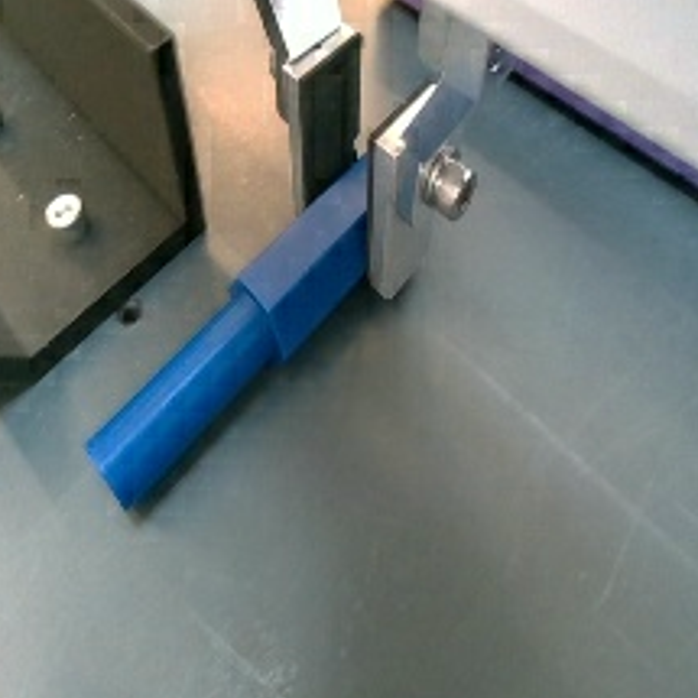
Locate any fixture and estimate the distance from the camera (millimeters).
(60, 150), 157 mm
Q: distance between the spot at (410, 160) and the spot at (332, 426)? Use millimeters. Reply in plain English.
Looks like 53 mm.
